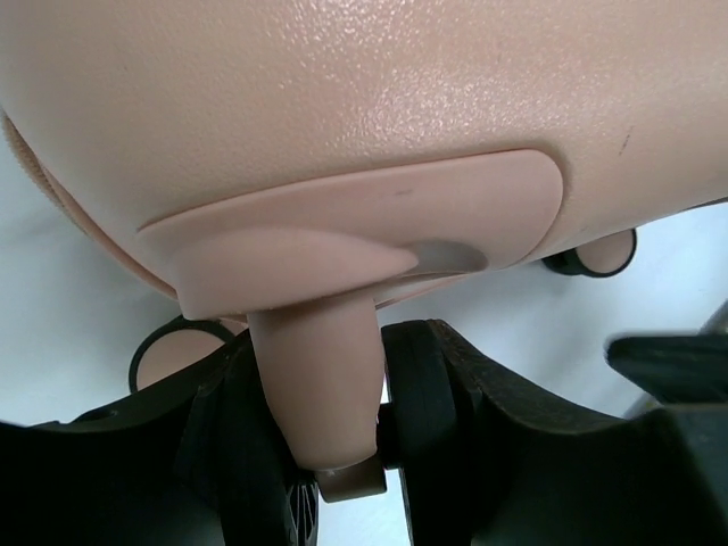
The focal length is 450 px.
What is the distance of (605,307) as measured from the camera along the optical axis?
0.395 meters

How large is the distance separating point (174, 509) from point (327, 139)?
63 millimetres

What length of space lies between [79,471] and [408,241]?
0.052 metres

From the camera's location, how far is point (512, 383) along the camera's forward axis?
8.7cm

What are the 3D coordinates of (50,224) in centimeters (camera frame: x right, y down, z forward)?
(-16.7, -2.8, 22.3)

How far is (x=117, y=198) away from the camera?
60 millimetres

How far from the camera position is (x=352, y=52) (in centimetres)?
5.4

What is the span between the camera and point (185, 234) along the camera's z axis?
61mm

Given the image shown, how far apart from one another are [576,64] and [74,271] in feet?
0.822

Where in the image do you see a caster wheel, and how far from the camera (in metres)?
(180,357), 0.217 metres

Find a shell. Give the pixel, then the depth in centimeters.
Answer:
(375,91), 5.6 centimeters

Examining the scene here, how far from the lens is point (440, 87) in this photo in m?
0.058

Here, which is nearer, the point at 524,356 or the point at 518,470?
the point at 518,470

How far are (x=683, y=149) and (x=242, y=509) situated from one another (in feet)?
0.329

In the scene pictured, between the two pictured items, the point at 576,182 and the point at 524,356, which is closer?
the point at 576,182

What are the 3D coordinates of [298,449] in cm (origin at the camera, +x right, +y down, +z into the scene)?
(-1.3, 3.2, 8.1)

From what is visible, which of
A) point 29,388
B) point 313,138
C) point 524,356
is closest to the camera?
point 313,138

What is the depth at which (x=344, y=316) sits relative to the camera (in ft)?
0.242

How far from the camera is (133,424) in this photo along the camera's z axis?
0.061 metres
